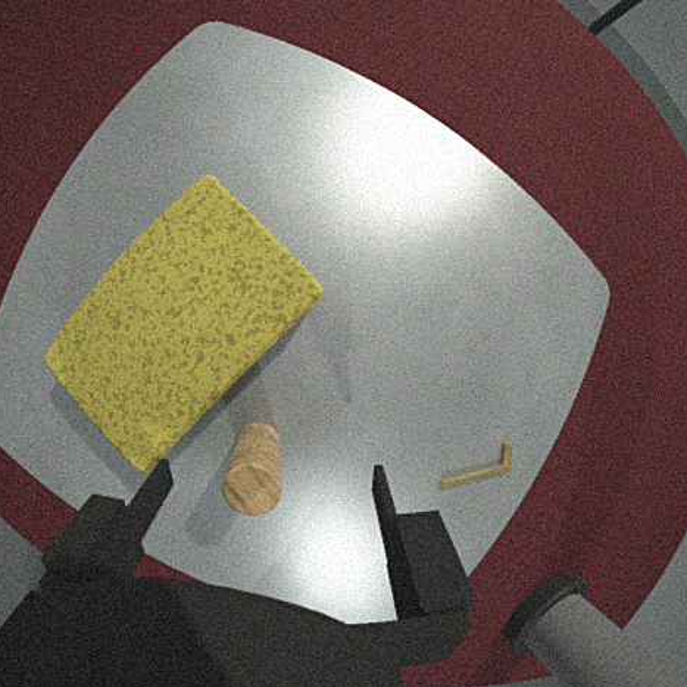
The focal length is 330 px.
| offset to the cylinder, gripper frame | Left by 0.0 centimeters, then up by 1.9 centimeters, then back by 2.1 centimeters. |
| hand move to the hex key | Right by 11.4 centimeters, then down by 2.7 centimeters, then forward by 3.2 centimeters. |
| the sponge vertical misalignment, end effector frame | Up by 6.3 centimeters. |
